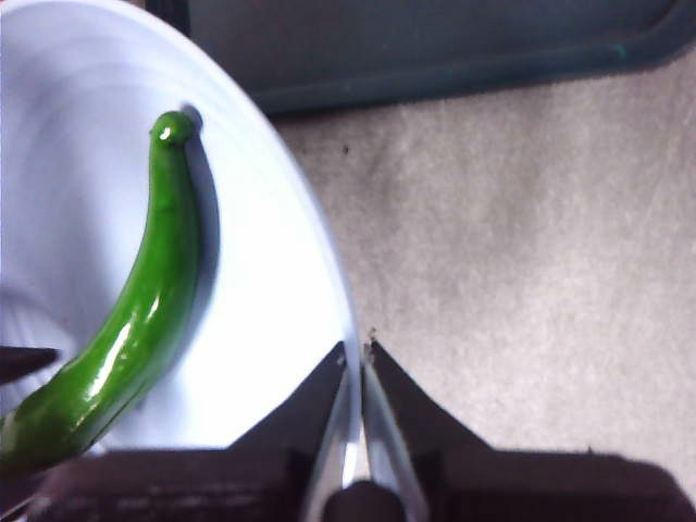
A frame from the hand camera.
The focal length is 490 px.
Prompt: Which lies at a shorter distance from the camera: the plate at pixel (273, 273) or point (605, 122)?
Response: the plate at pixel (273, 273)

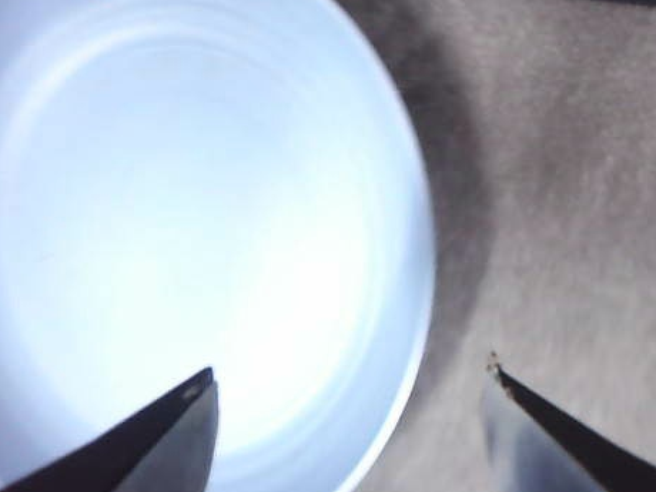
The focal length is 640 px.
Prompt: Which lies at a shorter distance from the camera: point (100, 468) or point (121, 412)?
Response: point (100, 468)

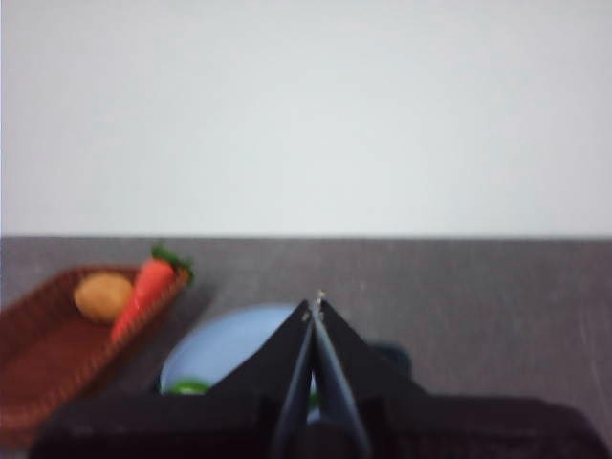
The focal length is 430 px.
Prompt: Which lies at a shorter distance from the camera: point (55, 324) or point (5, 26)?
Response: point (55, 324)

